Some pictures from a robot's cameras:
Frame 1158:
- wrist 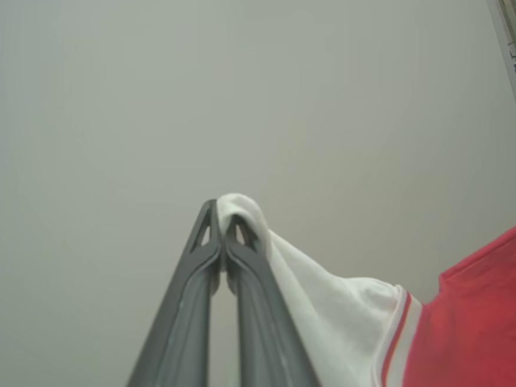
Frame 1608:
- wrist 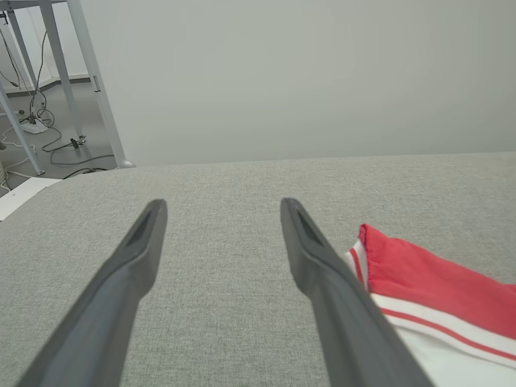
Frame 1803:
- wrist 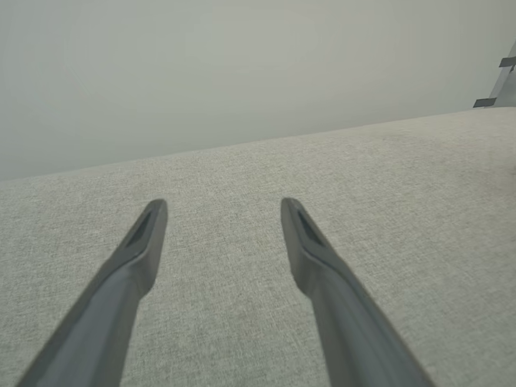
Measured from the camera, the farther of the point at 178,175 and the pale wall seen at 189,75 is the pale wall seen at 189,75.
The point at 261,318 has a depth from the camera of 6.2 in.
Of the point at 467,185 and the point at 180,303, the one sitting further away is the point at 467,185.
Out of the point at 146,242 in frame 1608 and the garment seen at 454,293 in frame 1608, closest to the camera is the point at 146,242 in frame 1608.
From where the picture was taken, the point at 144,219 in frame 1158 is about 15.7 in away.
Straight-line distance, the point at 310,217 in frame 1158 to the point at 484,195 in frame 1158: 14.5 in.
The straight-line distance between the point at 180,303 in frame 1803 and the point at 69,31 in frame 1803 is 17.4 in.
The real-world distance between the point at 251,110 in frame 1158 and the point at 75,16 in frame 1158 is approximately 11.8 in.
